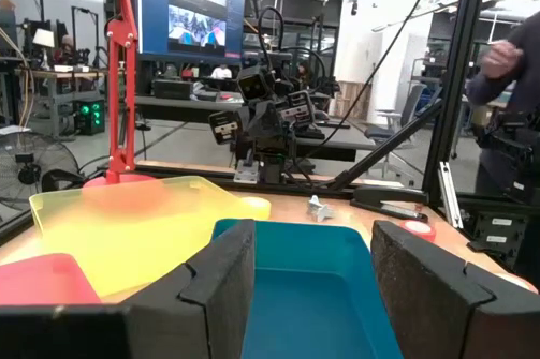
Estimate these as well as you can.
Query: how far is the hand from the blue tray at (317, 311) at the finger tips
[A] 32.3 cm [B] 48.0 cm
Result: A
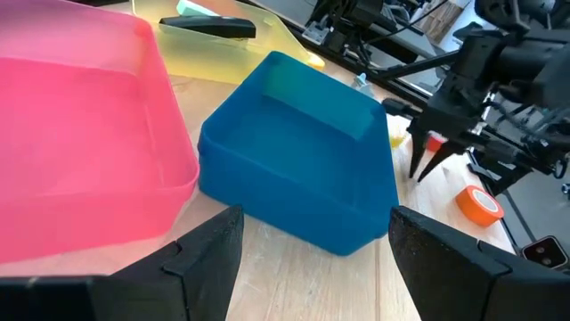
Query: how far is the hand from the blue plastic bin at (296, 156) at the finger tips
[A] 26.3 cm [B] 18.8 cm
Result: A
